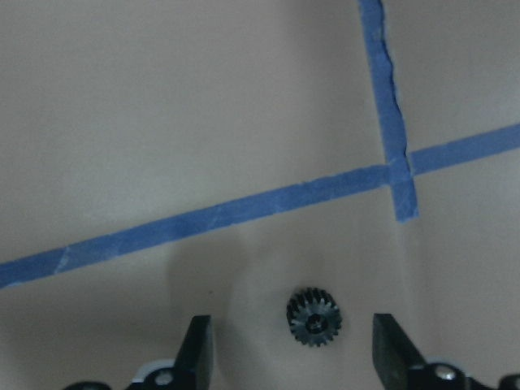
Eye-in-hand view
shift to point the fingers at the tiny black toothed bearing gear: right 1 cm and up 1 cm
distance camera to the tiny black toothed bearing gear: 15 cm
